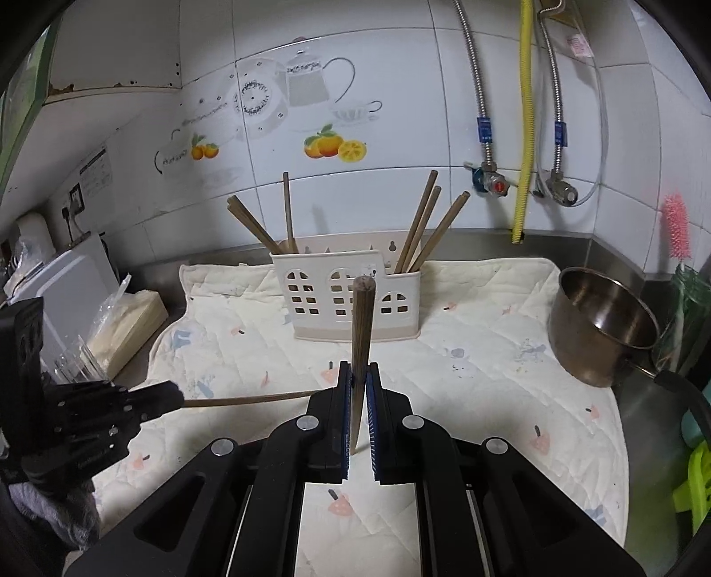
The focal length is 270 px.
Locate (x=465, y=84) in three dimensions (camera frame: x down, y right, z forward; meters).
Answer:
(-0.339, 0.172, 0.298)

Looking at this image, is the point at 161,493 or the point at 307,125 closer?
the point at 161,493

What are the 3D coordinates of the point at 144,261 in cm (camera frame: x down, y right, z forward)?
(-10.4, -53.6, 54.3)

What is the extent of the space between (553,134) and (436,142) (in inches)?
8.41

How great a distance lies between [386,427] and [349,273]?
26.9cm

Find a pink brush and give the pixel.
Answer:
[676, 227]

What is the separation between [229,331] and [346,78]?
1.529ft

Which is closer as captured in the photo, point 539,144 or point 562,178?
point 539,144

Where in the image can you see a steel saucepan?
(600, 329)

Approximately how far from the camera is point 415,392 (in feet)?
1.010

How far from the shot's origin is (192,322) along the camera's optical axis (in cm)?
46.8

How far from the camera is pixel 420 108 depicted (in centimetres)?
33.5

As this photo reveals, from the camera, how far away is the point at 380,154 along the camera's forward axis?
0.387 m

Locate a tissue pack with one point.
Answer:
(129,324)

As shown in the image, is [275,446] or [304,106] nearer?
[275,446]

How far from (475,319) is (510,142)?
0.998ft

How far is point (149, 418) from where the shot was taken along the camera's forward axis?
0.139 m

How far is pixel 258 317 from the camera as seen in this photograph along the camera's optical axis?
477 mm

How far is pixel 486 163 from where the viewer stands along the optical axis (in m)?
0.340

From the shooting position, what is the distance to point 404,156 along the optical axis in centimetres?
38.3
